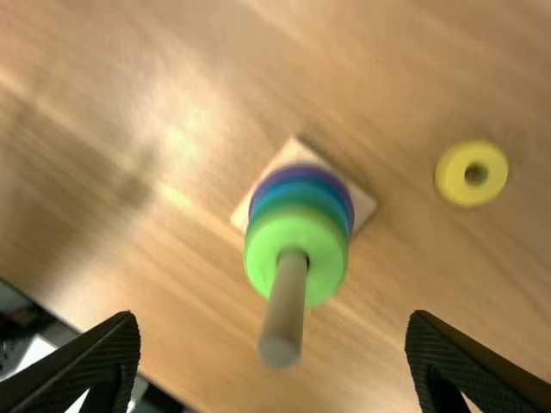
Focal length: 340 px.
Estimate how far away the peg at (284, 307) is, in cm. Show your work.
Actual size ≈ 1.4 cm
Endpoints: (267, 306), (304, 310)
Size in pixels = sqrt((304 - 267)^2 + (310 - 306)^2) = 37 px
Distance = focal length * actual size / size in pixels = 340 * 1.4 / 37 = 12.9 cm
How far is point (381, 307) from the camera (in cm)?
29.3
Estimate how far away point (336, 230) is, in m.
0.167
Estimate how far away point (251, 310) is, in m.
0.308
